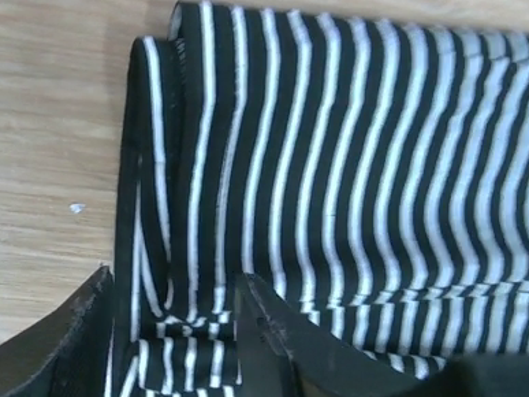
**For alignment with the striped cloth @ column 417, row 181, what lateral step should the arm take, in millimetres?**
84 millimetres right

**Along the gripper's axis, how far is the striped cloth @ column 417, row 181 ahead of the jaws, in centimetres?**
4.9 centimetres

